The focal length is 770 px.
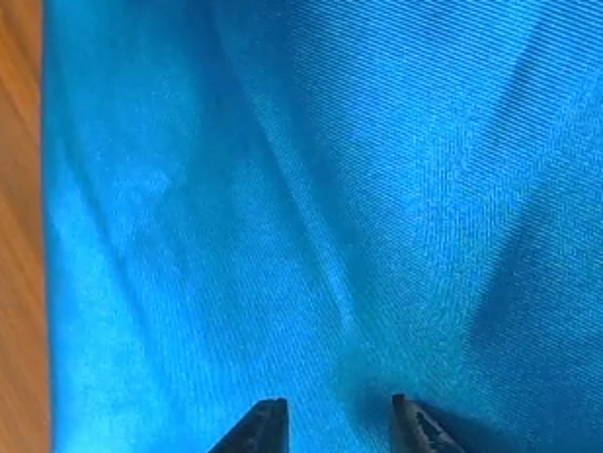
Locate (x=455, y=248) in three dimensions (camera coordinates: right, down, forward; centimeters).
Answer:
(2.6, 0.4, 13.1)

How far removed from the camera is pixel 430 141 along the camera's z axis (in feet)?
0.43

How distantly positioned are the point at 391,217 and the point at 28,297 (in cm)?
15.2

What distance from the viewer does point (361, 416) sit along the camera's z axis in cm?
15.3

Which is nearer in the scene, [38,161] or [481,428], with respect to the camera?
[481,428]

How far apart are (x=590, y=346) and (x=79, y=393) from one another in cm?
15.4

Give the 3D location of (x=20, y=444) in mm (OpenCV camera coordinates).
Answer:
(-104, 80, 281)

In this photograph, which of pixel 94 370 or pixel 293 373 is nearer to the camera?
pixel 293 373

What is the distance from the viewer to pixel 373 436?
0.501 feet

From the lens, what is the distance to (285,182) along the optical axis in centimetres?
15.4

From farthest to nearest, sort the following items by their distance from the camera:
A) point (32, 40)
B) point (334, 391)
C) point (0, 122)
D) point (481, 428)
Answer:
point (0, 122) > point (32, 40) > point (334, 391) > point (481, 428)

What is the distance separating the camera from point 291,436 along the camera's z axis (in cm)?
16.7

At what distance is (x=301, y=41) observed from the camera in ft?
0.47

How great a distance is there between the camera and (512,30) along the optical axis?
4.62 inches

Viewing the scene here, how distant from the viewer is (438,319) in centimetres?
13.6

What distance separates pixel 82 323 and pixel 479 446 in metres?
0.12

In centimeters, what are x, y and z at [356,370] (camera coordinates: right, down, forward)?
(1.1, 2.9, 15.2)

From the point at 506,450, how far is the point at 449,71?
0.216 feet

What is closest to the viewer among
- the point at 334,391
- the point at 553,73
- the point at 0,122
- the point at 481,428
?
the point at 553,73

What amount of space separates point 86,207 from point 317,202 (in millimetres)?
74

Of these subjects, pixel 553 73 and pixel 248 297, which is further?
pixel 248 297

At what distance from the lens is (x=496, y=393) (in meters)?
0.13

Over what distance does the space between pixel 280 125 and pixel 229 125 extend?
1.4 cm
